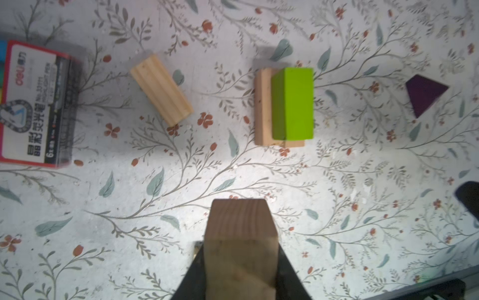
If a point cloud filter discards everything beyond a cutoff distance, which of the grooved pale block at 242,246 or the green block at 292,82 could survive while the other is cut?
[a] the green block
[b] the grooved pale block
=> b
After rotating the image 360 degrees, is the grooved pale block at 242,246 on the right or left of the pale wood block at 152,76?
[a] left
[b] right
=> b
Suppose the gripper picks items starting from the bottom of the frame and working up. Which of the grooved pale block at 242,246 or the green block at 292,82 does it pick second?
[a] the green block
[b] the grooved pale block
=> a
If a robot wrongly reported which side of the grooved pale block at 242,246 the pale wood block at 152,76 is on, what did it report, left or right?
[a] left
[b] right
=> b
